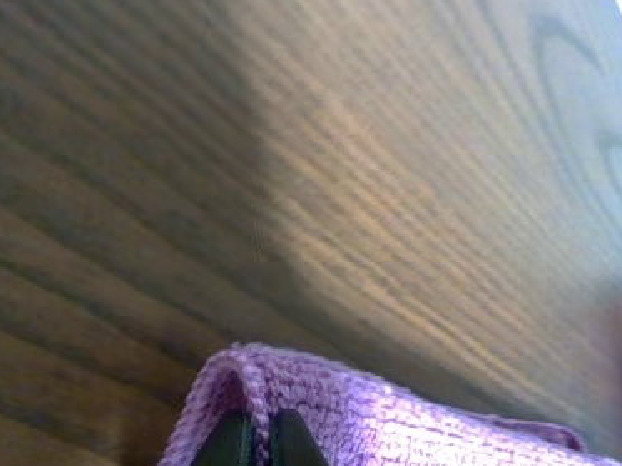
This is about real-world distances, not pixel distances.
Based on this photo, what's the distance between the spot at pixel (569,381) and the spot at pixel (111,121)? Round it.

28 centimeters.

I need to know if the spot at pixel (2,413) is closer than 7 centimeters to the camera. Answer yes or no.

No.

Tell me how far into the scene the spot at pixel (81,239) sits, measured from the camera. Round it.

11 centimeters.

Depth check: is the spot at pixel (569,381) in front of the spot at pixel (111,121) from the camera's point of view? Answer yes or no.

No.

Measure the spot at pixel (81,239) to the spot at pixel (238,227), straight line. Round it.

4 centimeters.

